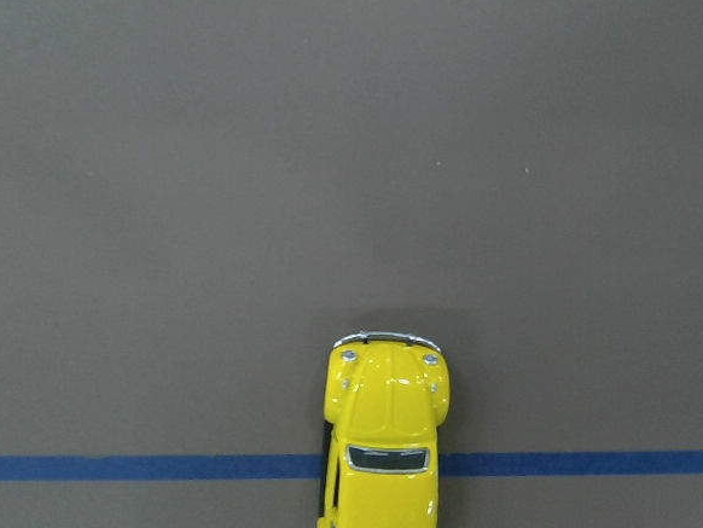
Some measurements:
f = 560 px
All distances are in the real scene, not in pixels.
Query: Determine the distance from pixel (352, 61) to pixel (96, 100).
Result: 10.5 centimetres
Query: Depth of pixel (269, 400) from the viewer?
Result: Somewhere near 23.3 centimetres.
Query: how far away is pixel (541, 6) from the camera in this shot
Result: Around 23.6 centimetres.
Query: Check whether the distance from the camera to pixel (412, 311) exceeds 50 centimetres. True or false?
Result: False
Query: What distance separates pixel (541, 6) from pixel (329, 114)?
Result: Close to 10.2 centimetres.
Query: How far is pixel (670, 71) from me, looking through this camera?
Result: Looks like 23.9 centimetres.
Query: Pixel (329, 114) is less than 46 centimetres from camera, true? True or false?
Result: True
